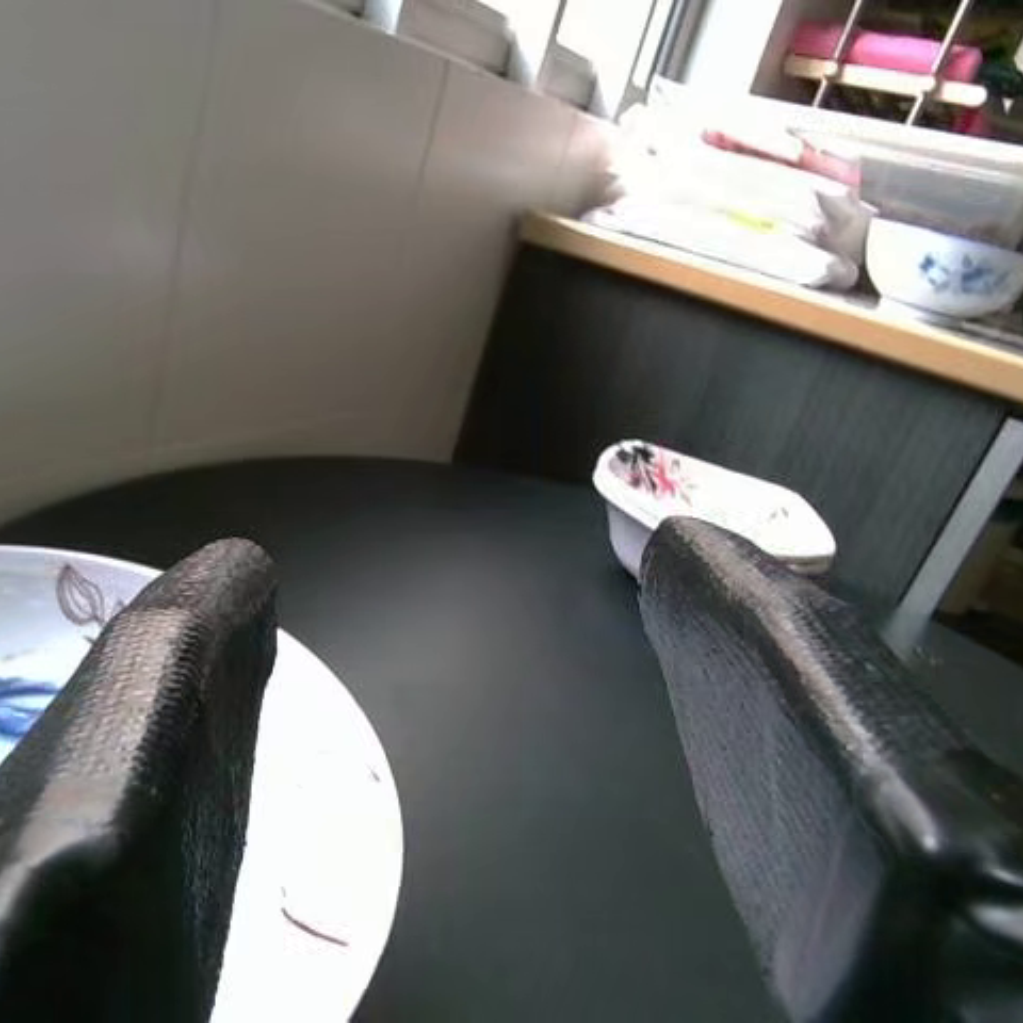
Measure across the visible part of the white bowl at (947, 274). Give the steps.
Real size ≈ 5.5 cm
Opposite edges: (938, 314), (957, 238)
Apparent size = √((957 − 938)² + (314 − 238)²) = 78 px
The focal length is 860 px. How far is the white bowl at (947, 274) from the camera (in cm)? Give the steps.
Depth = focal length × real size ÷ apparent size = 860 × 5.5 ÷ 78 = 60.6 cm
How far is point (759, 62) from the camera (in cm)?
104.4
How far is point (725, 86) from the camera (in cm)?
106.1
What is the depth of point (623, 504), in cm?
46.4
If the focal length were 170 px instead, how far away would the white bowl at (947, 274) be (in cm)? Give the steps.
Depth = focal length × real size ÷ apparent size = 170 × 5.5 ÷ 78 = 12.0 cm
